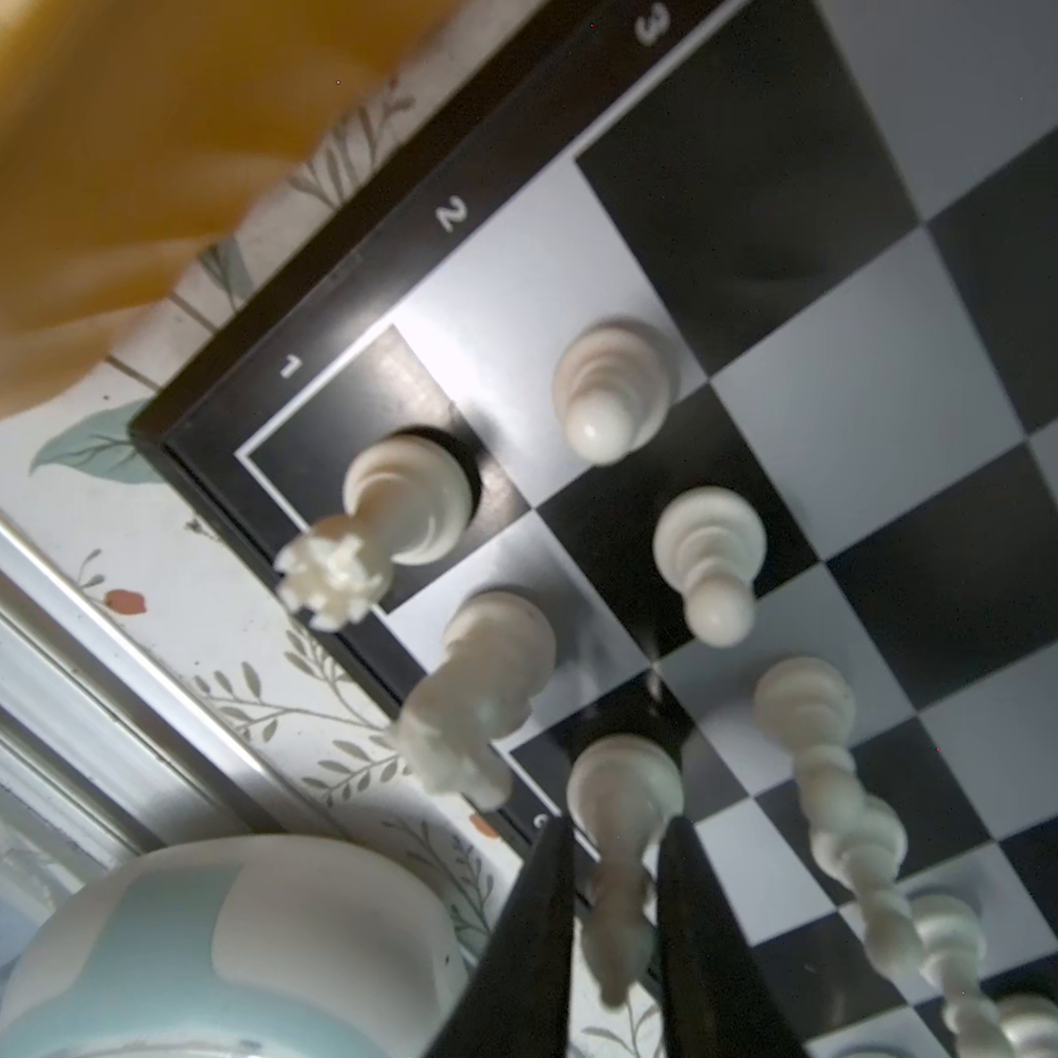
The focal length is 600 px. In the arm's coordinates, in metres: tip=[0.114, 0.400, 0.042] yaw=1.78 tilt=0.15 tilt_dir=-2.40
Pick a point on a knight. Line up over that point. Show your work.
Knight: at (481, 672)
Spot straight below the gripper: (612, 852)
Offset right in the image ≈ -0.019 m
Offset up in the image ≈ 0.033 m
Image right, in the arm's axes = (cos(yaw), sin(yaw)) = (cos(1.78), sin(1.78)) = (-0.208, 0.978)
Image up, in the arm's axes = (-sin(yaw), cos(yaw)) = (-0.978, -0.208)
Move = offset right × image right + offset up × image up = -0.019 × (-0.208, 0.978) + 0.033 × (-0.978, -0.208) = (-0.028, -0.025) m
Target = tip + move = (0.114, 0.400) + (-0.028, -0.025) = (0.086, 0.375) m
Distance to move = √((-0.028)² + (-0.025)²) = 0.038 m
Lined up before the move (within 0.02 m)? 0.038 ≥ 0.02, so no
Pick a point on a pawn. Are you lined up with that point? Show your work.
Pawn: at (802, 703)
Spot straight below the gripper: (612, 852)
Offset right in the image ≈ 0.028 m
Offset up in the image ≈ 0.023 m
Image right, in the arm's axes = (cos(yaw), sin(yaw)) = (cos(1.78), sin(1.78)) = (-0.208, 0.978)
Image up, in the arm's axes = (-sin(yaw), cos(yaw)) = (-0.978, -0.208)
Move = offset right × image right + offset up × image up = 0.028 × (-0.208, 0.978) + 0.023 × (-0.978, -0.208) = (-0.028, 0.023) m
Target = tip + move = (0.114, 0.400) + (-0.028, 0.023) = (0.086, 0.423) m
Distance to move = √((-0.028)² + 0.023²) = 0.036 m
Lined up (within 0.02 m)? 0.036 ≥ 0.02, so no
